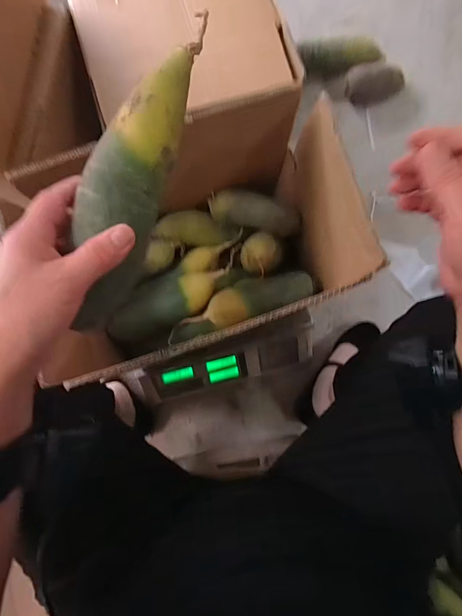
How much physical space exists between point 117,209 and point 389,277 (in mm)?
629

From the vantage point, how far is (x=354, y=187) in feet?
1.165

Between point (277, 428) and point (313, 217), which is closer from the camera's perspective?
point (313, 217)

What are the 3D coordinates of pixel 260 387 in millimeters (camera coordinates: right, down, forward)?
(60, 161, 710)

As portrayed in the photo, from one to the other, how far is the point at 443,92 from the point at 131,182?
922 mm

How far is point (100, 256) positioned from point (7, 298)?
2.30 inches

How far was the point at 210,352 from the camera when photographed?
634 mm

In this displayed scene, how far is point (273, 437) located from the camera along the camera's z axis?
72.7 centimetres

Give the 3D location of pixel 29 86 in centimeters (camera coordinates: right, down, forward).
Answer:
(-31.1, -34.3, 53.9)

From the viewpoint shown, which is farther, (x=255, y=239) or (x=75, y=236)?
(x=255, y=239)

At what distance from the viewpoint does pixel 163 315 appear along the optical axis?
1.566ft

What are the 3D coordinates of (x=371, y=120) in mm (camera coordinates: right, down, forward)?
(319, -426, 792)

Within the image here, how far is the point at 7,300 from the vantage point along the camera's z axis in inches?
7.95

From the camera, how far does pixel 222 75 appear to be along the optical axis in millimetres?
581

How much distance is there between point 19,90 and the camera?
0.521 meters

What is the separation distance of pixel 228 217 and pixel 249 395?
37.1cm

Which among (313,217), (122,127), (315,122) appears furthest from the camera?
(313,217)

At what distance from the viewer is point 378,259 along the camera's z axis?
0.347 m

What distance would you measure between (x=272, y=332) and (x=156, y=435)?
321mm

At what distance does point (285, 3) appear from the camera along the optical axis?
0.815 metres

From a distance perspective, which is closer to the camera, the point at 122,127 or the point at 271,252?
the point at 122,127

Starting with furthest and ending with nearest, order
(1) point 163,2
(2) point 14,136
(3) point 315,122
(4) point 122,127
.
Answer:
1. (1) point 163,2
2. (2) point 14,136
3. (3) point 315,122
4. (4) point 122,127

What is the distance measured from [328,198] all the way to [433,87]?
2.233 feet
